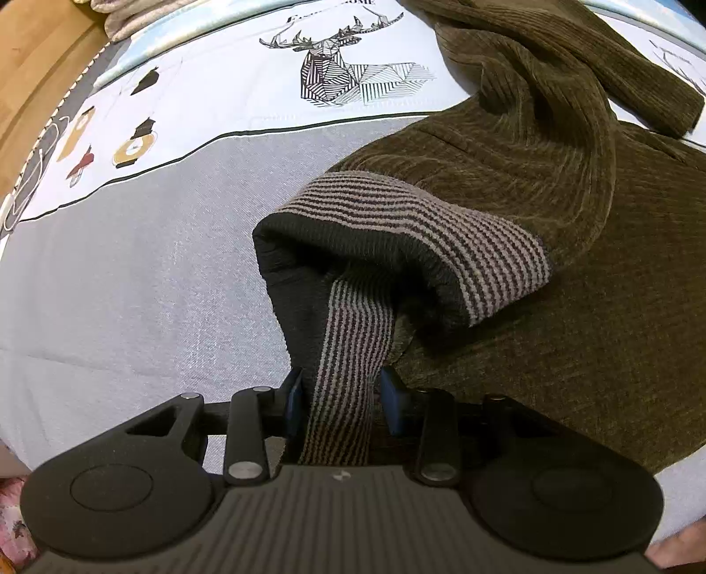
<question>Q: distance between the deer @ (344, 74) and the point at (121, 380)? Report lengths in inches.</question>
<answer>Looks like 13.0 in.</answer>
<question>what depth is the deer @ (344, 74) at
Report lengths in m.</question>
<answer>Estimated at 0.260 m.</answer>
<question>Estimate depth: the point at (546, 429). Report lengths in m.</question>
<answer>It's roughly 0.074 m from the lens.</answer>
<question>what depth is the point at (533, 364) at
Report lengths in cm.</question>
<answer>Close to 14.6 cm.</answer>
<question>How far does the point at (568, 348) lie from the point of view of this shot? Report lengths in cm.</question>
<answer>I'd estimate 14.5 cm.</answer>
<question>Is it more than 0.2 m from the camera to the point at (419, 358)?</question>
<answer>No.</answer>
